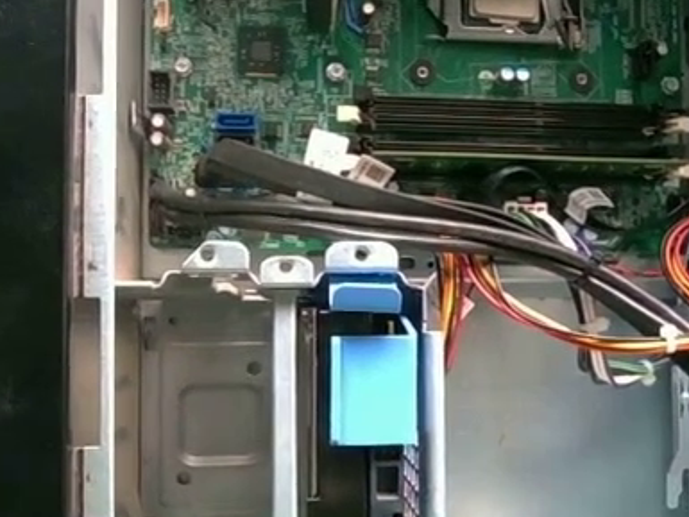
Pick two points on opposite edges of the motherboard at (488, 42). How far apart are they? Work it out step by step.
Physical size ~ 24.5 cm
Edge pixels: (149, 42), (682, 42)
Size in pixels = 682 - 149 = 533 px
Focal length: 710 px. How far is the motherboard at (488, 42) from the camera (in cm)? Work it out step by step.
Depth = focal length * physical size / size in pixels = 710 * 24.5 / 533 = 32.6 cm
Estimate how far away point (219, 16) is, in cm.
30.5
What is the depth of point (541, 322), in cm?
25.0
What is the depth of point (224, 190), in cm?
26.6
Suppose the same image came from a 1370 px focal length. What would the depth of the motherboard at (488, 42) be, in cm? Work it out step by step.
Depth = focal length * physical size / size in pixels = 1370 * 24.5 / 533 = 63.0 cm
